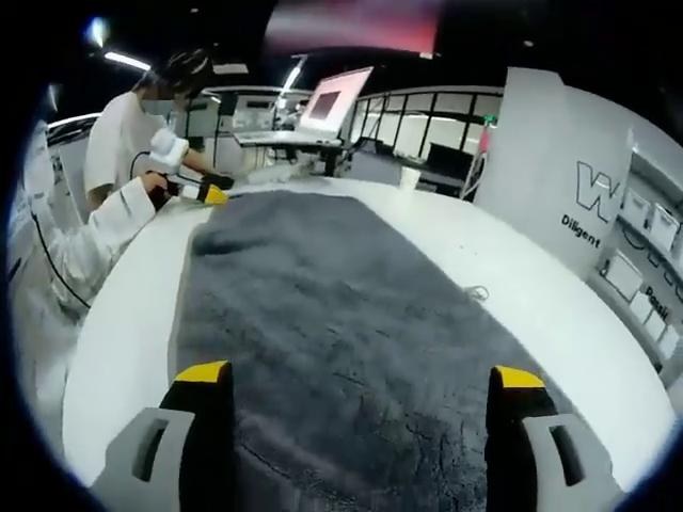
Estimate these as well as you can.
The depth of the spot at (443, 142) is 365 cm.
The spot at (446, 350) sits 19 cm from the camera.
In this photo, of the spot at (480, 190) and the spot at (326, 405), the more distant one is the spot at (480, 190).
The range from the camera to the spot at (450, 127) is 342 cm.
